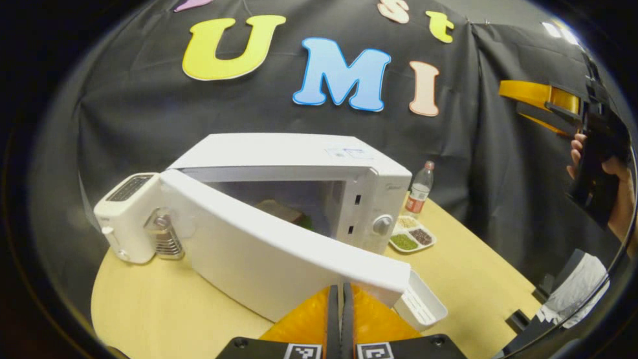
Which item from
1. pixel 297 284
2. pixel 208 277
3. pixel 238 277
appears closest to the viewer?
pixel 297 284

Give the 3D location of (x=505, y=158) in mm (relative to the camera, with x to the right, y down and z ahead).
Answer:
(929, -149, 725)

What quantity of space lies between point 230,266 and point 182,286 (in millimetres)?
263

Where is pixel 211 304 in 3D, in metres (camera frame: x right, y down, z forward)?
(-0.229, 0.278, 0.304)

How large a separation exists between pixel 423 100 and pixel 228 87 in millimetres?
825

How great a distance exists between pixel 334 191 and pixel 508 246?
1.033 m

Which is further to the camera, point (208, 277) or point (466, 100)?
point (466, 100)

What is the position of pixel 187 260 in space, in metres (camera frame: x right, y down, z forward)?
(-0.337, 0.219, 0.404)

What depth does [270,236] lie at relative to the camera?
160 mm

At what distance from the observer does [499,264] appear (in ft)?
1.428

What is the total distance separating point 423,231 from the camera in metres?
0.597

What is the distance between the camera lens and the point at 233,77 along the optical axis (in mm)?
575

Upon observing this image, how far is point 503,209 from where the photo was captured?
0.728 meters

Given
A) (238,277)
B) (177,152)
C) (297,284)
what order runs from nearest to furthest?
(297,284) → (238,277) → (177,152)

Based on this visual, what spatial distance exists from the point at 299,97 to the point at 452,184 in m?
0.886

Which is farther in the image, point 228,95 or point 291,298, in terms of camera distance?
point 228,95

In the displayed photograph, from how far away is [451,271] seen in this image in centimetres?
43.4

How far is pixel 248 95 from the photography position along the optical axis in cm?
62.7

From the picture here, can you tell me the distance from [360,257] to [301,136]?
47.0 cm

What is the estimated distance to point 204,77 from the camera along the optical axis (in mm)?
535

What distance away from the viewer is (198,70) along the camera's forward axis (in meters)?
0.516

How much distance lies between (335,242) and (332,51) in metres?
0.786

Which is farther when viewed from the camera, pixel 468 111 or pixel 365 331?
pixel 468 111
